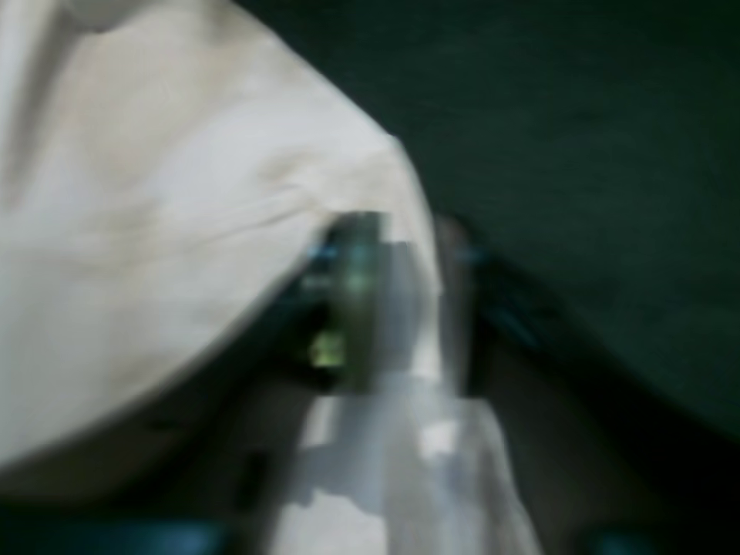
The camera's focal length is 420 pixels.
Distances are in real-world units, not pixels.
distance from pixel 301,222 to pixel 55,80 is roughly 102mm
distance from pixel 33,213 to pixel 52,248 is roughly 14mm
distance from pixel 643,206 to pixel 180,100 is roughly 158mm
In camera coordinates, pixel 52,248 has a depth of 152mm.
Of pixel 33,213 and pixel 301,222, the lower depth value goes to pixel 301,222.
